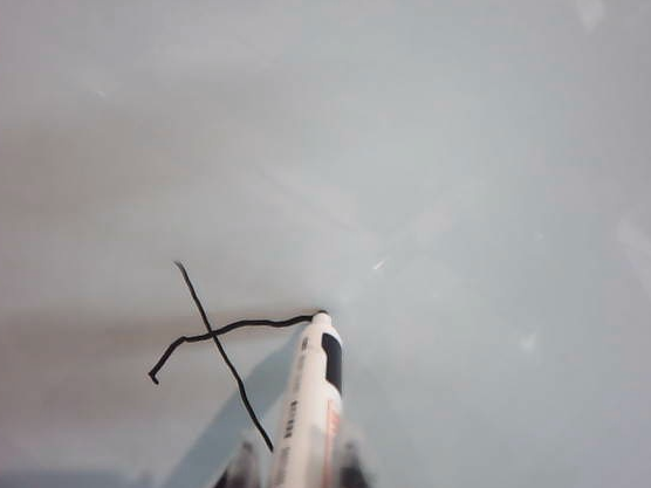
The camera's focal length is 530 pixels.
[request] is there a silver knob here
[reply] Nope.
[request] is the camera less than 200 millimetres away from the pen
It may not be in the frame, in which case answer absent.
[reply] Yep.
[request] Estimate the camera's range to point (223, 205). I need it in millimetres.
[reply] Roughly 205 millimetres.
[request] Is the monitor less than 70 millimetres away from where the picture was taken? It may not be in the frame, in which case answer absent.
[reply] absent
